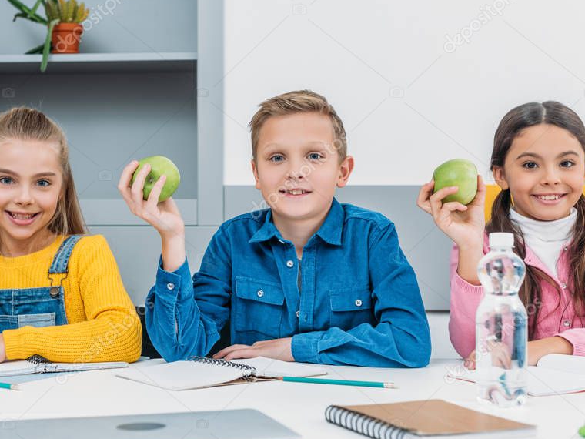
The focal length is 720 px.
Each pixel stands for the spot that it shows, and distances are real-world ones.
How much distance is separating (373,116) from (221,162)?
0.50 metres

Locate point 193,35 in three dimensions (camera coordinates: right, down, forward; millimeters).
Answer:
(-343, -640, 2485)

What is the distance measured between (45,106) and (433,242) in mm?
1410

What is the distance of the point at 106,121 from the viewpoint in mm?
2508

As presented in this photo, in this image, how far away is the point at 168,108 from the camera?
2.51 m

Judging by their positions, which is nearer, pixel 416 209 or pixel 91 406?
pixel 91 406

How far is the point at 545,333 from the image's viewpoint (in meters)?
1.63

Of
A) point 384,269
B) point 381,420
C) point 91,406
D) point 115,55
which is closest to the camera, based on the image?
point 381,420

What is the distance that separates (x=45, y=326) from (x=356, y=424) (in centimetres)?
96

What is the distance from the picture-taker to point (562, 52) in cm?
228

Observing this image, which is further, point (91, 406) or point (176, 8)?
point (176, 8)

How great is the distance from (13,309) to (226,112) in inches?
38.2

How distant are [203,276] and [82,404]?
2.43 ft

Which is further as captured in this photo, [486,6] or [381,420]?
[486,6]

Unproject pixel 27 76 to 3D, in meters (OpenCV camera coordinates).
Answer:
(-0.94, -0.50, 2.50)

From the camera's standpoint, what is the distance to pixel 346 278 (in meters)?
1.59

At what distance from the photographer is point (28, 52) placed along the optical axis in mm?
2293

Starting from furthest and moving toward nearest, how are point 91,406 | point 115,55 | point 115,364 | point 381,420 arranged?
1. point 115,55
2. point 115,364
3. point 91,406
4. point 381,420

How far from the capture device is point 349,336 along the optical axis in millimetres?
1359

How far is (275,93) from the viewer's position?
2.27 meters

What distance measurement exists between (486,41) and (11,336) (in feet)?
5.44

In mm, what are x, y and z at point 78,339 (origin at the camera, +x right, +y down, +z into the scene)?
(-419, 235, 1394)

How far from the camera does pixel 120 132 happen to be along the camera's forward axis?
2.51 meters
